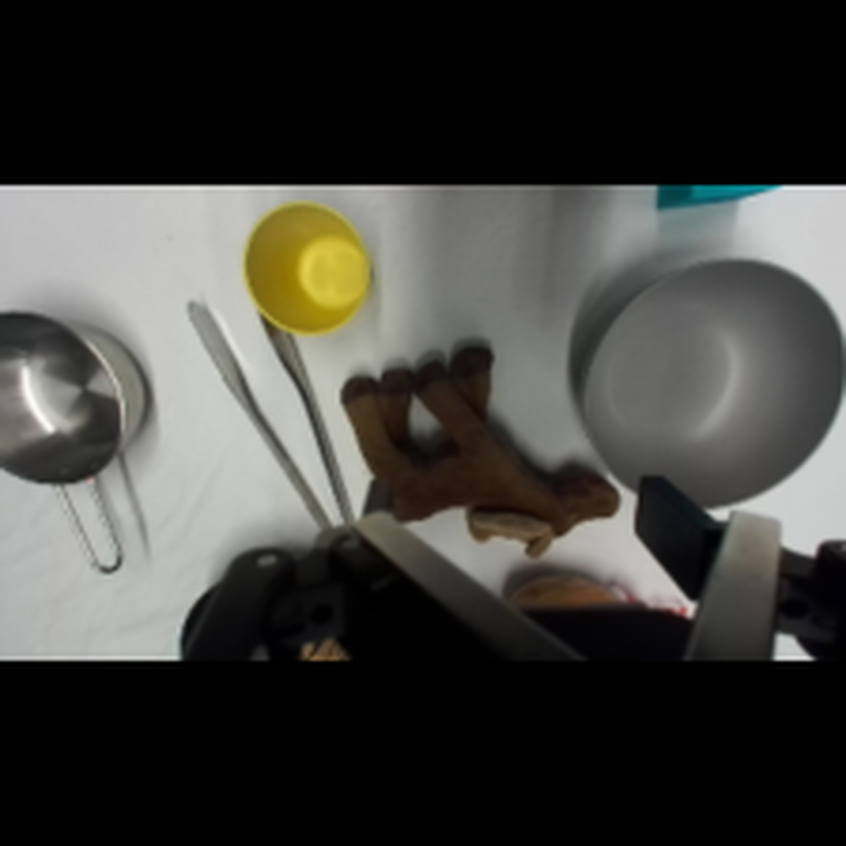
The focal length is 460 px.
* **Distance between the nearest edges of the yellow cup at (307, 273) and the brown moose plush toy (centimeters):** 4 cm
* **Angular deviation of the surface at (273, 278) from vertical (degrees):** 10 deg
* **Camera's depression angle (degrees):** 76 deg
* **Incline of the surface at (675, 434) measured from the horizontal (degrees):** 9 deg
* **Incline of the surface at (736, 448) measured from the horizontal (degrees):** 47 deg
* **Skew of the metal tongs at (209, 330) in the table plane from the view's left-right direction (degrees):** 64 deg
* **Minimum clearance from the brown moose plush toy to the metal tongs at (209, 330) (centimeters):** 7 cm
